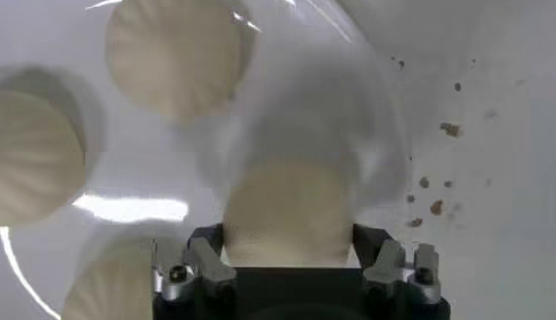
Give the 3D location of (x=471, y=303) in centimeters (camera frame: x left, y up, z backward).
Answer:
(-14.2, -10.5, -27.8)

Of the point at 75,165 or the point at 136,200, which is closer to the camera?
the point at 75,165

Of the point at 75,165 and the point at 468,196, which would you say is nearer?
the point at 75,165

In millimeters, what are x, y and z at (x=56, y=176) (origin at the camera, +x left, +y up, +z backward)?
(126, -9, -207)

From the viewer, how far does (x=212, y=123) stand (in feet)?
0.802

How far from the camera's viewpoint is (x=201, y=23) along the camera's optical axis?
0.219 meters

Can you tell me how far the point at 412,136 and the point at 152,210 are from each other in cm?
18.5

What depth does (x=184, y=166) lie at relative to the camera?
0.808 ft

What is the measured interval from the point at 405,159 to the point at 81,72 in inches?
8.71

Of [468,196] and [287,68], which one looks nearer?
[287,68]

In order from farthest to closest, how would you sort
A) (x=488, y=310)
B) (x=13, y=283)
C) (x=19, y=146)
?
(x=488, y=310), (x=13, y=283), (x=19, y=146)

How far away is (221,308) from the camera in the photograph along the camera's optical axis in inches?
5.58

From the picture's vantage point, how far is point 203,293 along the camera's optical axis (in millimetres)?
149

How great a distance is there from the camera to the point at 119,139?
0.240 meters

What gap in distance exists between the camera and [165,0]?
21.8 cm

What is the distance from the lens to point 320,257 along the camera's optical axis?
0.750 feet

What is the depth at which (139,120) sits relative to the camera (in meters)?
0.240

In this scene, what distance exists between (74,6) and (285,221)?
185 mm

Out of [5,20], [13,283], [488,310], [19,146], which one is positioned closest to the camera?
[19,146]

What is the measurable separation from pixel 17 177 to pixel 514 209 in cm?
32.1

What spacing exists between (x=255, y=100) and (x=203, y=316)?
0.474ft

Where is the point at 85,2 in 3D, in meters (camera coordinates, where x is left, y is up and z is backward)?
(0.118, 0.097, -0.221)

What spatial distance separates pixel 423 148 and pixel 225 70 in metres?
0.147
